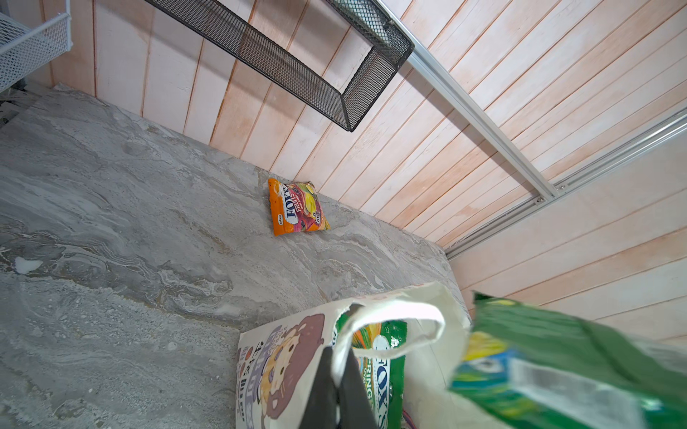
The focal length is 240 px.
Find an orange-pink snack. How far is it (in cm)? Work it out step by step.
Position in the image: (297, 206)
Edge pixels: (296, 183), (301, 231)
Size in the image = √((301 - 296)² + (231 - 183)²) = 48 px
Physical size ≈ 11.2 cm
Depth = focal length × physical size / size in the image = 240 × 11.2 / 48 = 56.0 cm
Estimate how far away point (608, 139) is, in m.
0.640
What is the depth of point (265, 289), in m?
0.429
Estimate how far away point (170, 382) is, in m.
0.295
